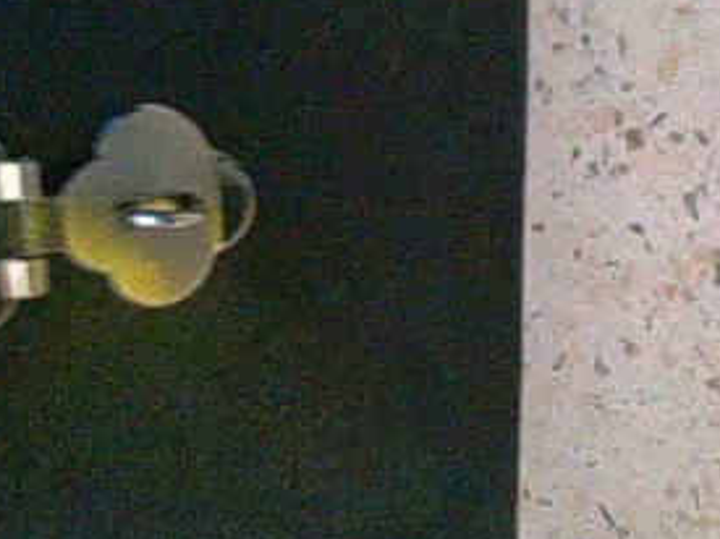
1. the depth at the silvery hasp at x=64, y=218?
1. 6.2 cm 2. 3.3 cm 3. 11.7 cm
3
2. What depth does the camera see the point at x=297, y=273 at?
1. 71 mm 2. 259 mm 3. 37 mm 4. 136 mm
4
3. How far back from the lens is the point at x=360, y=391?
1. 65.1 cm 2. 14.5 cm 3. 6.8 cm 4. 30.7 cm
2
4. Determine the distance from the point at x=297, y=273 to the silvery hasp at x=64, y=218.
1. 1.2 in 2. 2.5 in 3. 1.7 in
1
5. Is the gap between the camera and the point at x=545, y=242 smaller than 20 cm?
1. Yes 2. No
1
